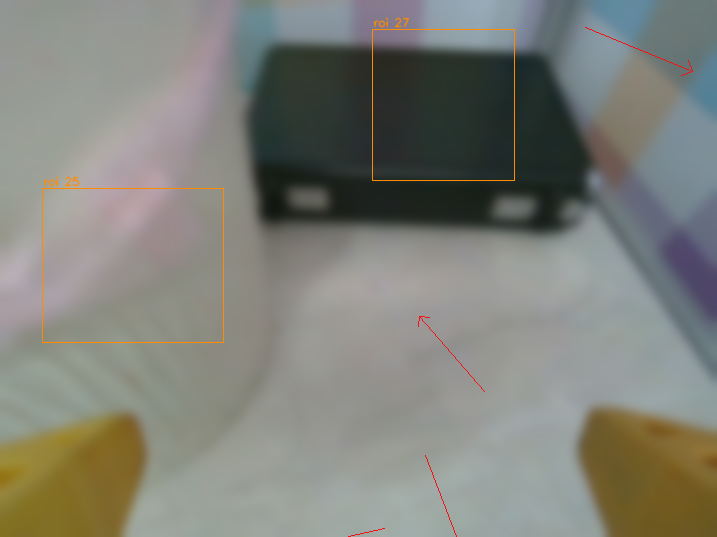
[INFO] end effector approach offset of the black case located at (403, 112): 13 in.
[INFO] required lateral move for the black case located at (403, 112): Right.
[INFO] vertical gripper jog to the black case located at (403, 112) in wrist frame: Up: 1 in.
